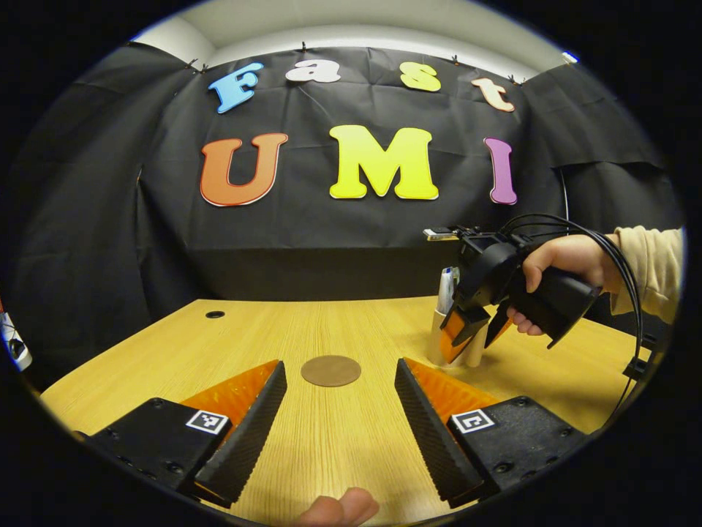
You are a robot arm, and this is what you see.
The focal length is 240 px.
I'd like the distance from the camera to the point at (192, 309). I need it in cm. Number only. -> 54.1
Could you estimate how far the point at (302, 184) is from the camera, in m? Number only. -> 0.650
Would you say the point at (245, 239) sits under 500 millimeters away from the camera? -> no
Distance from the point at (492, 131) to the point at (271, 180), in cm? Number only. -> 87.9
